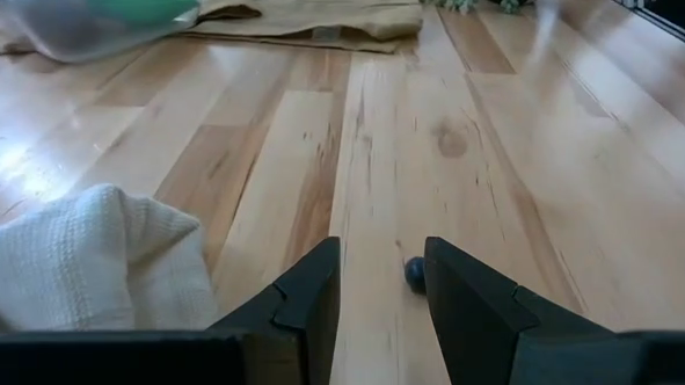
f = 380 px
Q1. Need depth of the spot at pixel (x=93, y=89) from the camera.
A1. About 26.6 centimeters

Q2. What is the depth value of the spot at pixel (x=343, y=284)?
A2. About 14.4 centimeters

Q3. What distance is the spot at pixel (x=366, y=12) from the camera at?
A3. About 38.2 centimeters

Q4. closer to camera: the spot at pixel (x=525, y=31) or the spot at pixel (x=478, y=255)?
A4. The spot at pixel (x=478, y=255)

Q5. Can you tell how far the spot at pixel (x=533, y=302) is from the camera?
A5. About 6.7 centimeters

Q6. In this picture, how far from the camera is the spot at pixel (x=334, y=206)?
A6. About 17.6 centimeters

